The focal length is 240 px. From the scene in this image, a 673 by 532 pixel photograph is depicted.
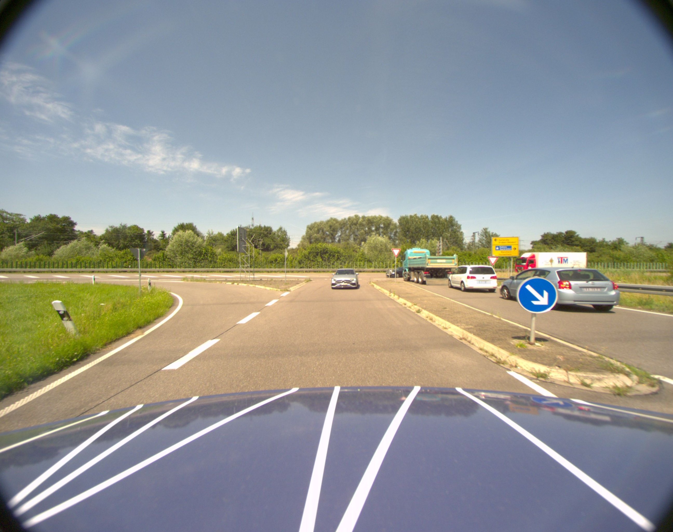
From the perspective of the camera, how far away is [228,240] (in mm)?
71744

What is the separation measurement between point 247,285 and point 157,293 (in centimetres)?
669

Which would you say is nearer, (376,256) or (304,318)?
(304,318)

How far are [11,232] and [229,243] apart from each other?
188 ft

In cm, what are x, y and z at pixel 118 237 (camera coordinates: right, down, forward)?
(-6413, -913, 6904)

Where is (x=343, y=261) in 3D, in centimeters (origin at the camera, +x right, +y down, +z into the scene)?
(97, -136, 4372)

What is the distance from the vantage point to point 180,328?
688 centimetres

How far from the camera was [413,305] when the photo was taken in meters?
9.51

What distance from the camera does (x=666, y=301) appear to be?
8.99 meters

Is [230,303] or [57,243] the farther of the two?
[57,243]

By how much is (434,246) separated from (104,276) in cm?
5296

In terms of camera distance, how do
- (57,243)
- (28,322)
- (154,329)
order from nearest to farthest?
(154,329), (28,322), (57,243)

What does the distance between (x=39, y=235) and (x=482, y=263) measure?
112 meters

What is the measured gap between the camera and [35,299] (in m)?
14.9

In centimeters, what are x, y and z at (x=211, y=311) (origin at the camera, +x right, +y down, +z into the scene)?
(-514, 172, 961)

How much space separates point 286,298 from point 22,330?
8755 millimetres

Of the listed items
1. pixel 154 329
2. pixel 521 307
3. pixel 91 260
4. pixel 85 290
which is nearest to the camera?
pixel 521 307

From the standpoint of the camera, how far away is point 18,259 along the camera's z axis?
41455mm

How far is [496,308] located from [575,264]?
4008 centimetres

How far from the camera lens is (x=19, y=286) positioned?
2094 centimetres

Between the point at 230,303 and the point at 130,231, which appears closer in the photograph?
the point at 230,303

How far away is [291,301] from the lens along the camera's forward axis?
36.9 feet

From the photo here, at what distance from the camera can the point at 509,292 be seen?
1032 cm
